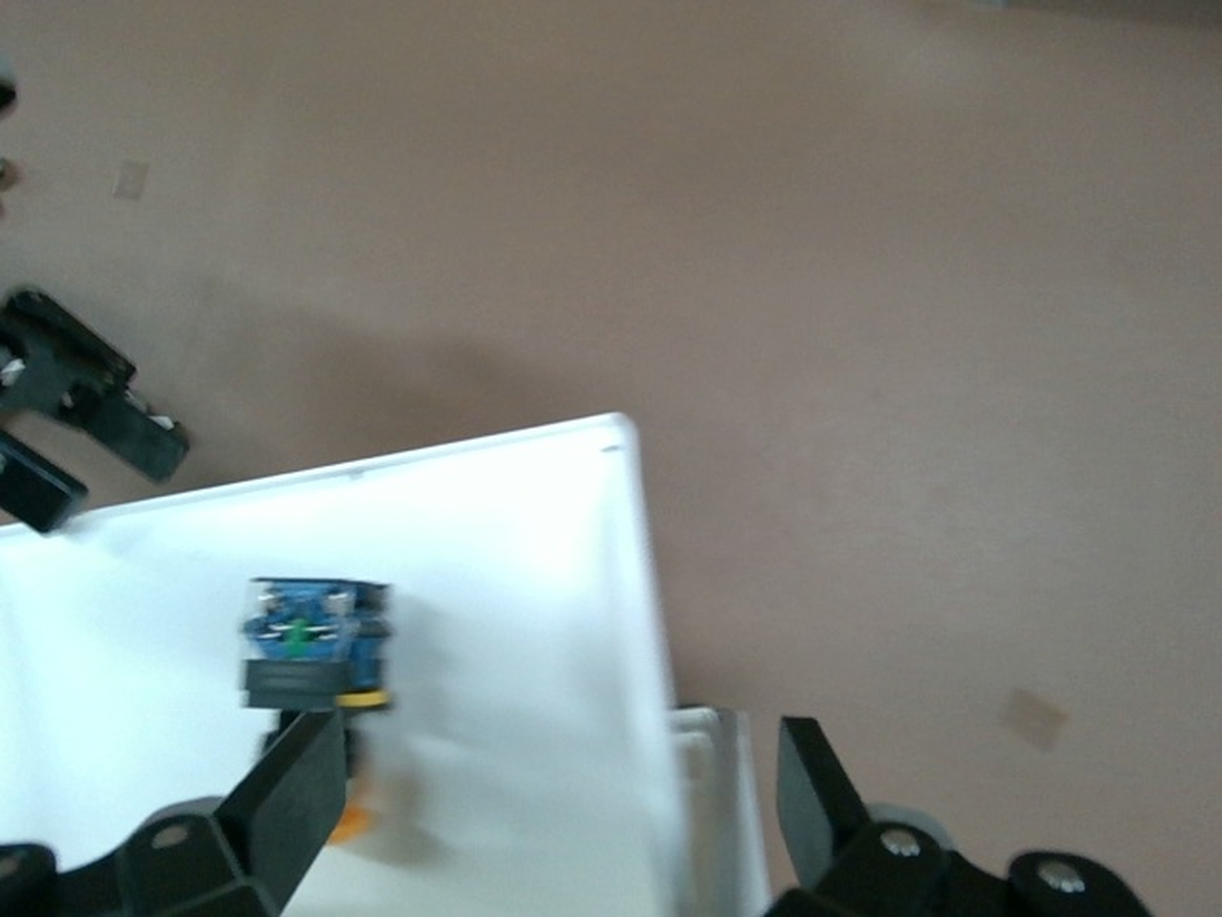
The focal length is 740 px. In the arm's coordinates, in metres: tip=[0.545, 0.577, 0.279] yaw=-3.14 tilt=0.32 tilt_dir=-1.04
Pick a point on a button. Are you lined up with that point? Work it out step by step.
Button: at (300, 639)
Spot straight below the gripper: (623, 679)
Error right in the image: about -0.097 m
Error up in the image: about 0.015 m
Image right, in the arm's axes = (cos(yaw), sin(yaw)) = (cos(-3.14), sin(-3.14)) = (-1.000, -0.002)
Image up, in the arm's axes = (-sin(yaw), cos(yaw)) = (0.002, -1.000)
Move = error right * image right + error up * image up = -0.097 * (-1.000, -0.002) + 0.015 * (0.002, -1.000) = (0.097, -0.015) m
Target = tip + move = (0.545, 0.577) + (0.097, -0.015) = (0.642, 0.562) m
Length of the move = sqrt(0.097^2 + (-0.015)^2) = 0.098 m
Lined up (within 0.02 m)? 0.098 >= 0.02, so no
